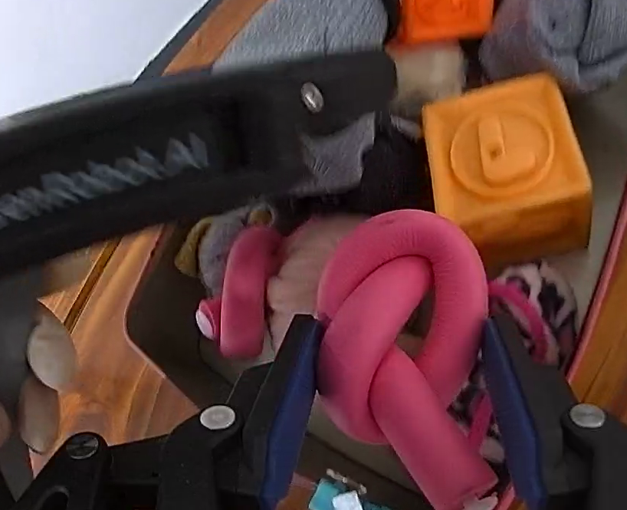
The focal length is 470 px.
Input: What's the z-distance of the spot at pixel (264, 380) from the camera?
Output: 98 millimeters
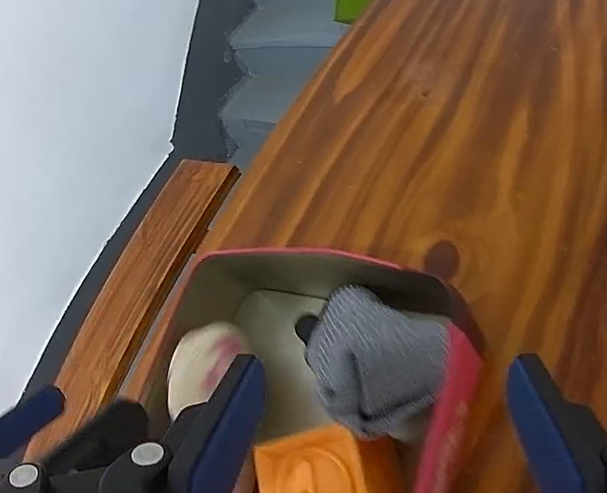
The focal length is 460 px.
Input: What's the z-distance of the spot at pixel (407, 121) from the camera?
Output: 349 millimeters
